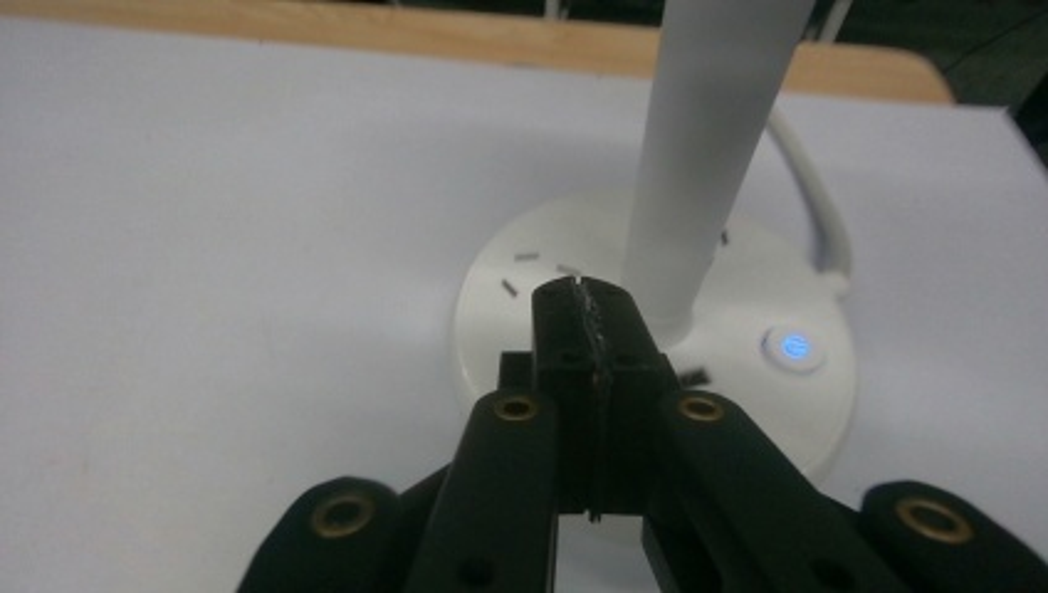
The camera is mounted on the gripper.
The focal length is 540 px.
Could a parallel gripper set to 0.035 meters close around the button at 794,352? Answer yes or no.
yes

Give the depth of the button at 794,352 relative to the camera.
149 millimeters

